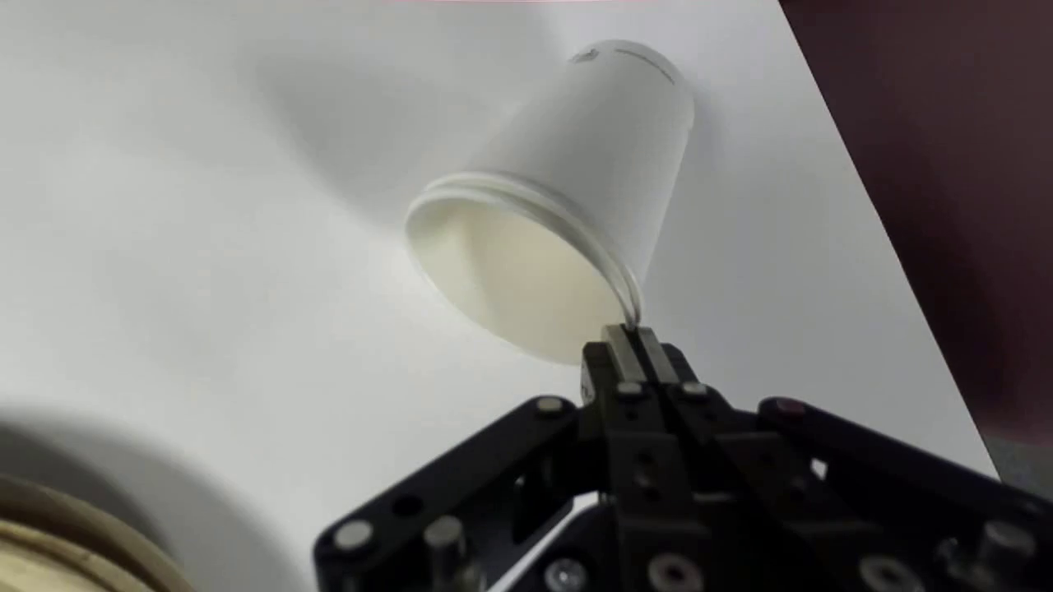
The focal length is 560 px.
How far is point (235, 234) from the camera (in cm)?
20.5
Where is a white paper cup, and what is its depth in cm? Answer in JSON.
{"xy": [561, 163], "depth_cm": 15.9}
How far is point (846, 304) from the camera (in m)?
0.32
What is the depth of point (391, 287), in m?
0.23
